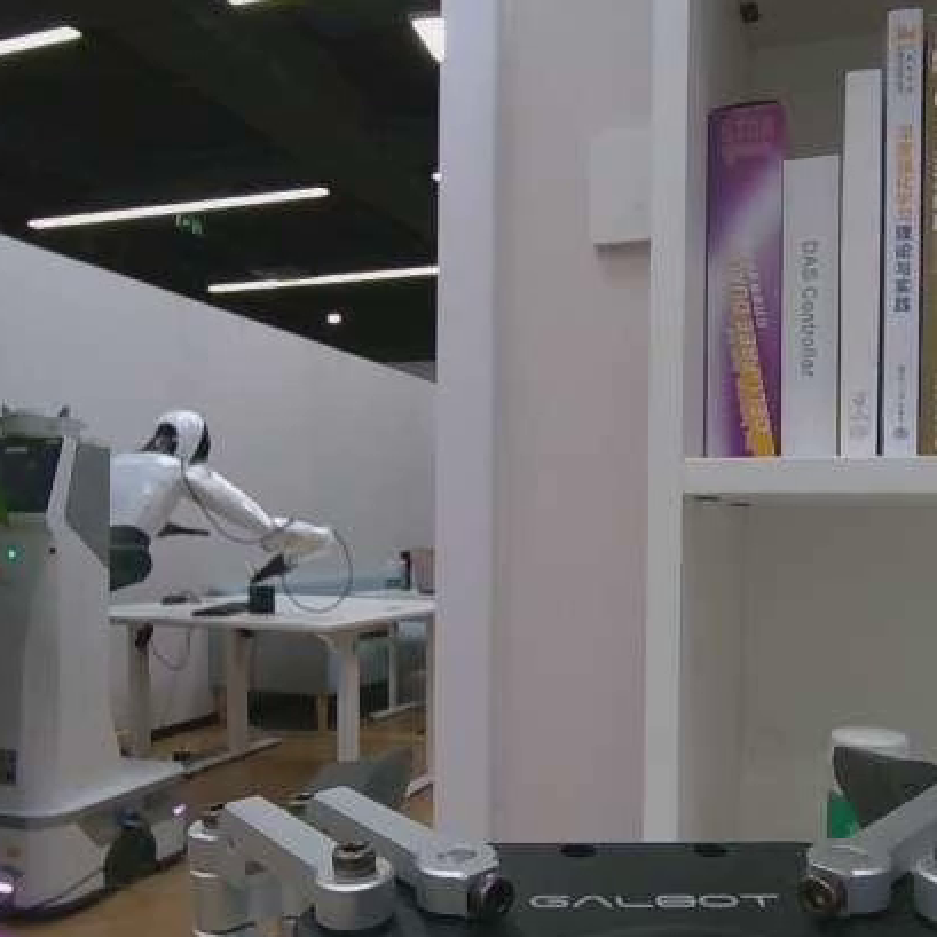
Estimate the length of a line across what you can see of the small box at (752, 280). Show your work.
Actual size ≈ 3.9 cm
Edges: (709, 280), (780, 281)
Size in the image = √((780 − 709)² + (281 − 280)²) = 71 px
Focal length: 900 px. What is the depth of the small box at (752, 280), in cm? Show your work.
Distance = focal length × actual size ÷ size in the image = 900 × 3.9 ÷ 71 = 49.4 cm
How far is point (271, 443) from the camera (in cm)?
472.0
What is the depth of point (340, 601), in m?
3.606
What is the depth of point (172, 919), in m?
2.293
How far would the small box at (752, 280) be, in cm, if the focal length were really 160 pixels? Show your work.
Distance = focal length × actual size ÷ size in the image = 160 × 3.9 ÷ 71 = 8.8 cm
